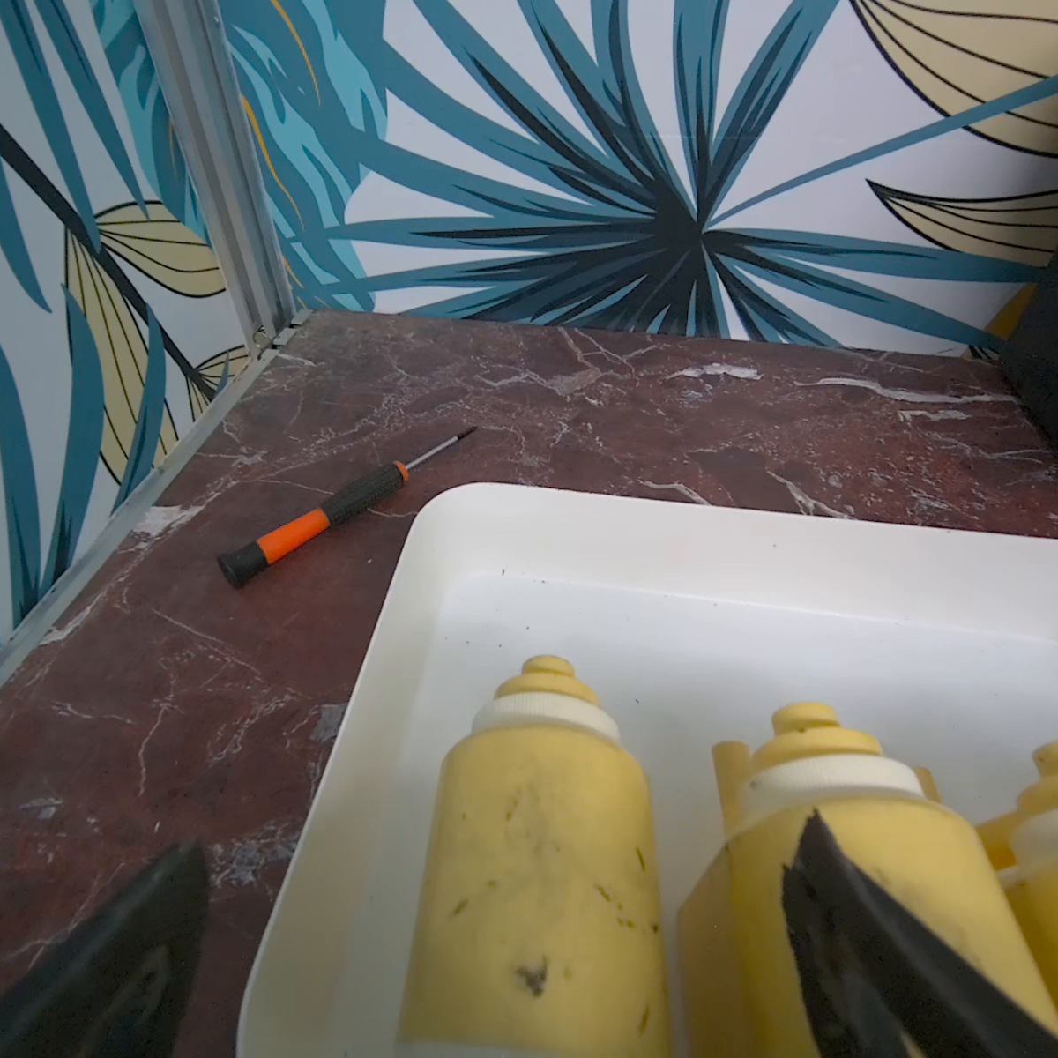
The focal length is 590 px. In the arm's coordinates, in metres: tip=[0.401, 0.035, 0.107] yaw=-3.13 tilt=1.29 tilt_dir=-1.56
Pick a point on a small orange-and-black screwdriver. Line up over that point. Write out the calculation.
Small orange-and-black screwdriver: at (257, 556)
Spot straight below the gripper: (493, 881)
Error right in the picture ≈ -0.102 m
Error up in the picture ≈ 0.145 m
Picture right, in the arm's axes = (cos(yaw), sin(yaw)) = (cos(-3.13), sin(-3.13)) = (-1.000, -0.012)
Picture up, in the arm's axes = (-sin(yaw), cos(yaw)) = (0.012, -1.000)
Move = error right × picture right + error up × picture up = -0.102 × (-1.000, -0.012) + 0.145 × (0.012, -1.000) = (0.104, -0.144) m
Target = tip + move = (0.401, 0.035) + (0.104, -0.144) = (0.505, -0.109) m
Distance to move = √(0.104² + (-0.144)²) = 0.178 m
Lined up to begin with (within 0.02 m)? 0.178 ≥ 0.02, so no
